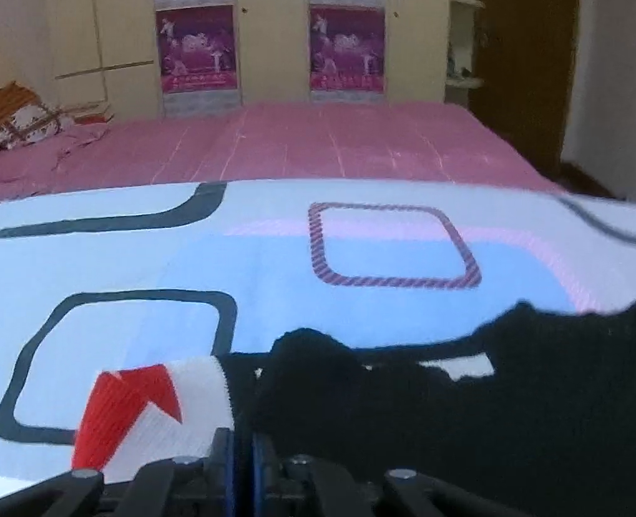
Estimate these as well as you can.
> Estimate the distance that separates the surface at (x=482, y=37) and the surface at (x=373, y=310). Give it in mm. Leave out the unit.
2965
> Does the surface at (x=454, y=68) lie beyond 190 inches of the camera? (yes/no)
No
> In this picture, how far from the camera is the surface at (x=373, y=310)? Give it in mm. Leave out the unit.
242
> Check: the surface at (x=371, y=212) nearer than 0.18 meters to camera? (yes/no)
No
